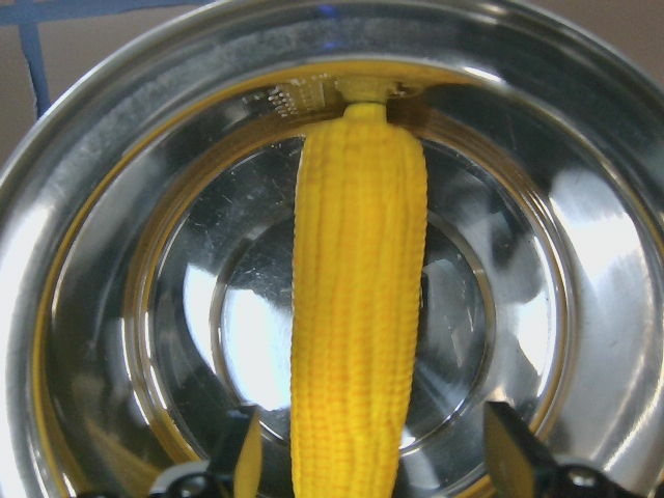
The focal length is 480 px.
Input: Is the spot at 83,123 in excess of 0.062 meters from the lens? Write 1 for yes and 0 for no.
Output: 1
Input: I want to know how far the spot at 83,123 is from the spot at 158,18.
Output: The distance is about 0.127 meters.
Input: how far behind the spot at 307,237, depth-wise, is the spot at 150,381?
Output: Estimated 0.030 meters.
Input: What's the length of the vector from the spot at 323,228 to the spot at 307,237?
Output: Around 0.007 meters.
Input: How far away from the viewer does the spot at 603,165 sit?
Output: It's 0.158 meters away.
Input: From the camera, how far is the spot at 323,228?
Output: Maybe 0.184 meters.
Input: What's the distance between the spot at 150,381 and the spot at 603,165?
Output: I'd say 0.201 meters.
